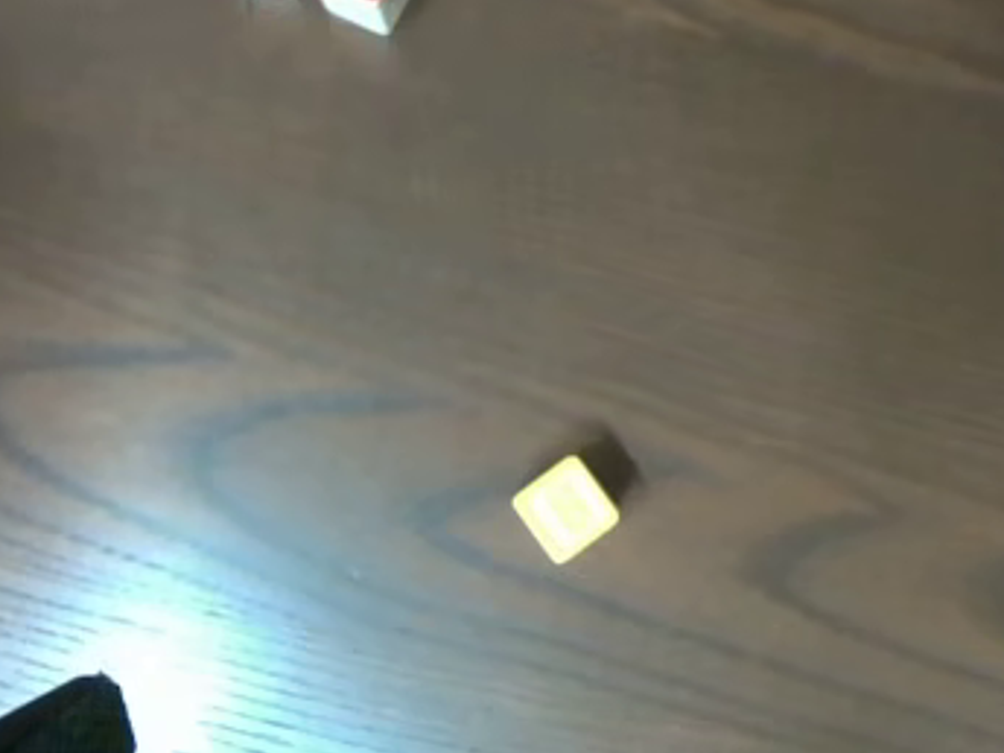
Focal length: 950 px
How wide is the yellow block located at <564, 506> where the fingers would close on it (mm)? The yellow block located at <564, 506>: about 29 mm.
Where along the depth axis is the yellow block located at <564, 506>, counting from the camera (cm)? Somewhere near 35.3 cm.
